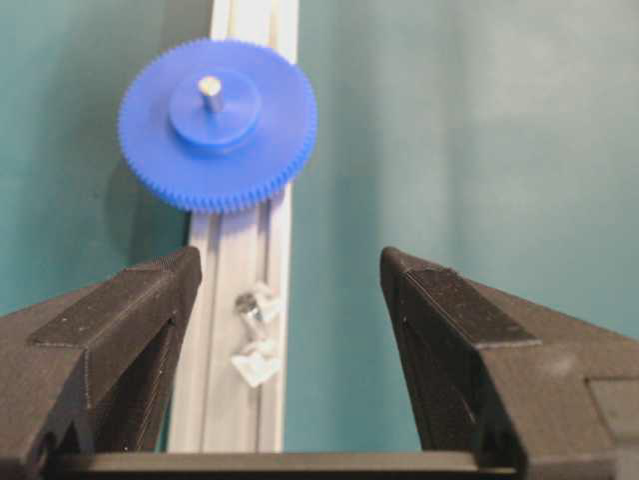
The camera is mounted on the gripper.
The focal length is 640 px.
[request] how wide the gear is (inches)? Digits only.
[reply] 4.8
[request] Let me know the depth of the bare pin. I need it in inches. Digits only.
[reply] 12.1
